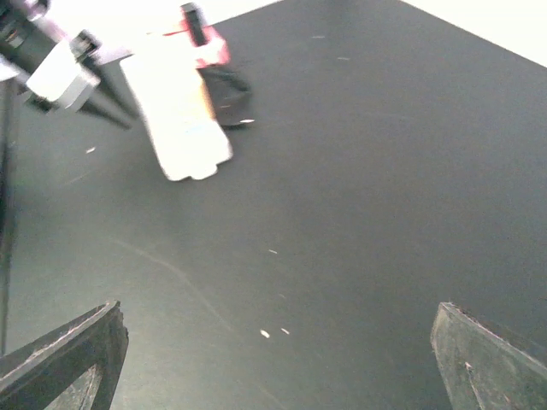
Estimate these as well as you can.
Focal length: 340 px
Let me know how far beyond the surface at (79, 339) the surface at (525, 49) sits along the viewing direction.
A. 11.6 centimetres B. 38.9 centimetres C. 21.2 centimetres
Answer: B. 38.9 centimetres
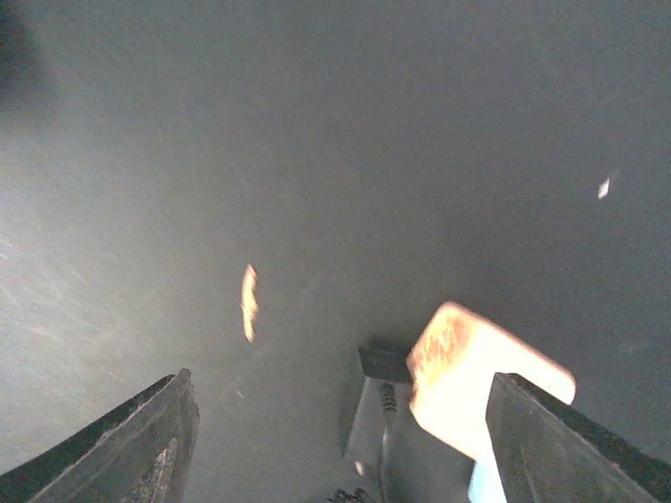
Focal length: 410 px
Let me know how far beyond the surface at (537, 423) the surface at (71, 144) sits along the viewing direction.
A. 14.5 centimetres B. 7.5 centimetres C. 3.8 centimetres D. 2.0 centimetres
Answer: A. 14.5 centimetres
